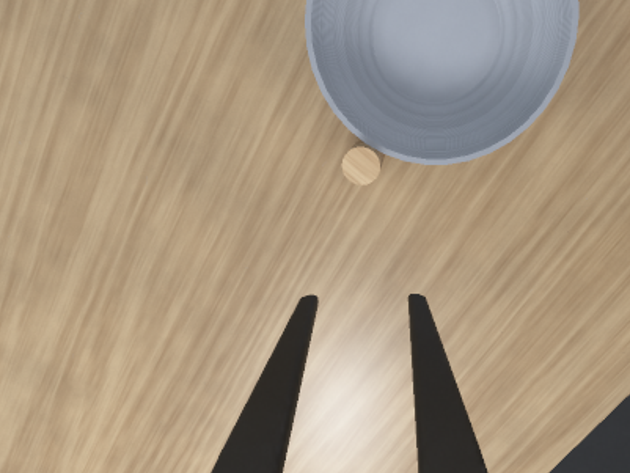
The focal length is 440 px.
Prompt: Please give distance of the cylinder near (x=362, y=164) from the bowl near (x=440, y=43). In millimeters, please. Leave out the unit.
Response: 83

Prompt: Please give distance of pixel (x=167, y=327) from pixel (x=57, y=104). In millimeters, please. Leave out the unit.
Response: 164

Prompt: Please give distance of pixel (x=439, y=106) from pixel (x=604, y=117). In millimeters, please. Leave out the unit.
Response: 98

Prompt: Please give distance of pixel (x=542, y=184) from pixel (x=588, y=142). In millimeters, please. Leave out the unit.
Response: 36

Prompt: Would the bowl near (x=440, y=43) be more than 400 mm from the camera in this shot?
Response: Nope

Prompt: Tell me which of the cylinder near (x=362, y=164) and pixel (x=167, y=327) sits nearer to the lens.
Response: cylinder near (x=362, y=164)

